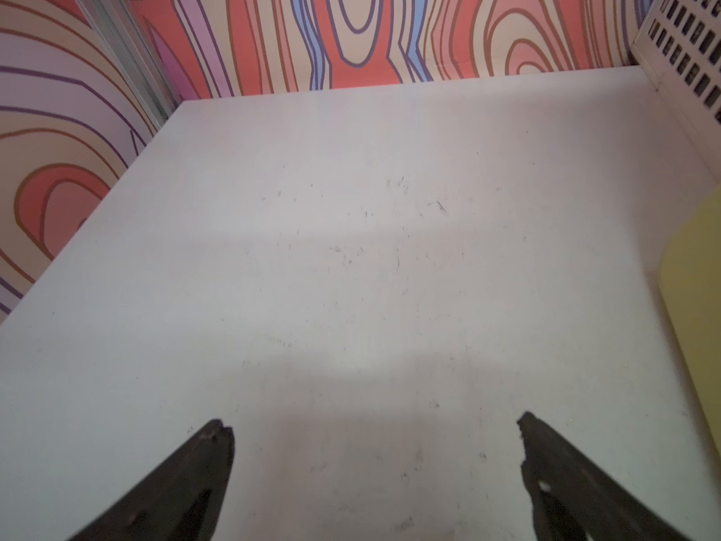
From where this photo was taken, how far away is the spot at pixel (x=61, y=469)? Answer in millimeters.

156 millimeters.

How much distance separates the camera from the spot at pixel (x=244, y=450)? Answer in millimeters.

150 millimeters.

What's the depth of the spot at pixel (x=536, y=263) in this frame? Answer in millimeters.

192 millimeters.

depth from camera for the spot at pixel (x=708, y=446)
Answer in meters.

0.128 meters.

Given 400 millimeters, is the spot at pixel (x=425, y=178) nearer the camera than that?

Yep.

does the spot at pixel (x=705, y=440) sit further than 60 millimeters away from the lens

Yep.

